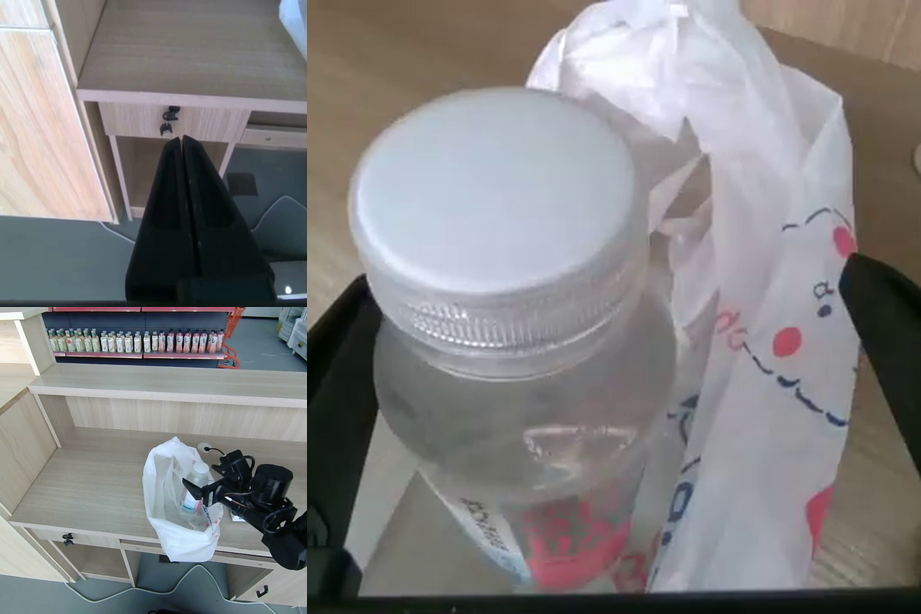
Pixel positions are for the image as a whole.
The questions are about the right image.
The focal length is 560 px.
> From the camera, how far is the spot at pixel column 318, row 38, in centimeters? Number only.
45.3
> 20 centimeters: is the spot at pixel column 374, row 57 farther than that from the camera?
Yep
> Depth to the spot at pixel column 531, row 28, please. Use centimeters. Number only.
45.0
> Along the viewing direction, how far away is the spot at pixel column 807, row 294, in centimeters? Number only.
19.2
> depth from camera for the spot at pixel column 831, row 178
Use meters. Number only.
0.210
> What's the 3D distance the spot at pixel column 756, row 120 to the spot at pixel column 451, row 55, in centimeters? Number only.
30.4
